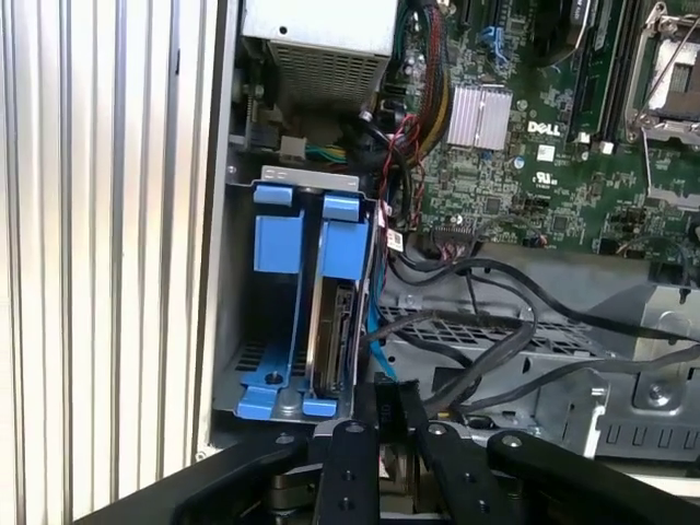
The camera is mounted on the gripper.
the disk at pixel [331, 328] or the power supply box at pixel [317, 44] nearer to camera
the power supply box
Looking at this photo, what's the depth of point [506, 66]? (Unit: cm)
about 32.1 cm
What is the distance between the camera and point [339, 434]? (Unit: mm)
about 109 mm
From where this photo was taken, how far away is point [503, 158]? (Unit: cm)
about 33.4 cm
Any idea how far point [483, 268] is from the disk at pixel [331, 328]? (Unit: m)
about 0.195 m
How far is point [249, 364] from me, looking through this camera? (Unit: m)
about 0.262 m
